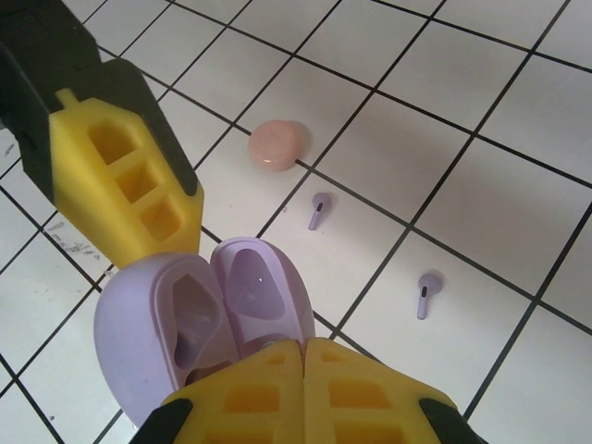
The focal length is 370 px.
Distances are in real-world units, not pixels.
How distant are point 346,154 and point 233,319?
25.7 centimetres

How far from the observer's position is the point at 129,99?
0.095 m

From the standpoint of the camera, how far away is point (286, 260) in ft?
0.286

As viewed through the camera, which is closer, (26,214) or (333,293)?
(333,293)

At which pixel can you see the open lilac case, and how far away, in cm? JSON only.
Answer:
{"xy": [199, 314], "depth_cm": 8.5}

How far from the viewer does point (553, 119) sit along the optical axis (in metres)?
0.297

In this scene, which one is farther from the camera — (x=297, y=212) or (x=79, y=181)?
(x=297, y=212)

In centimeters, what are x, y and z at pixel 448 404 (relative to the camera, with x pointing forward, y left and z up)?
(6.1, -2.6, -3.0)

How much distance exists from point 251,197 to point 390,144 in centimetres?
13.2

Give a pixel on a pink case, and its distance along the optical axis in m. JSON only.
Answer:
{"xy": [277, 144], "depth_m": 0.324}

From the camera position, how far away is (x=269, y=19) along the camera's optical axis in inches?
16.12

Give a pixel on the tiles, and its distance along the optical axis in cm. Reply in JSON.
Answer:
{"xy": [480, 83], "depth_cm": 32.4}

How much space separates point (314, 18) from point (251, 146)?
17.7 cm

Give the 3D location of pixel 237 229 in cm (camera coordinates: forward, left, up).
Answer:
(32.2, 5.1, -0.4)

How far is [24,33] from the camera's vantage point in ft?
0.265

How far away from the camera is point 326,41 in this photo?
379mm

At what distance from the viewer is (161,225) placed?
10.2 cm

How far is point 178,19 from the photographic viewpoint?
17.45 inches
